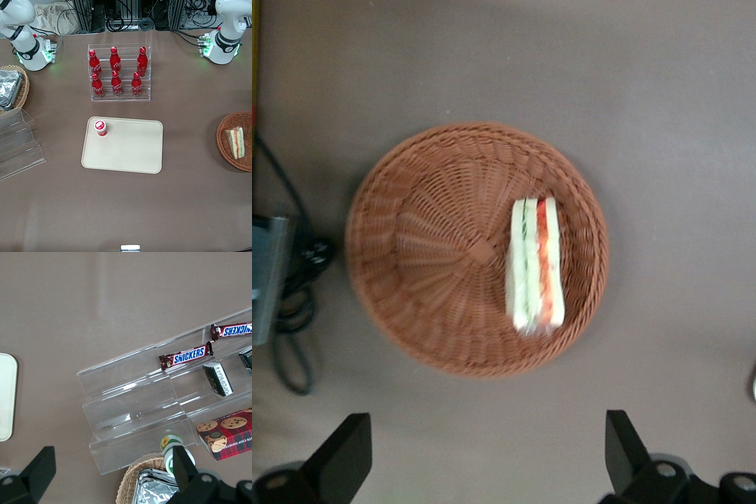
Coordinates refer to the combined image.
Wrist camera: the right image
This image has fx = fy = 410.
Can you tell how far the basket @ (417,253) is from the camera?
0.495 meters
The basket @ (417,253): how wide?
0.292 meters
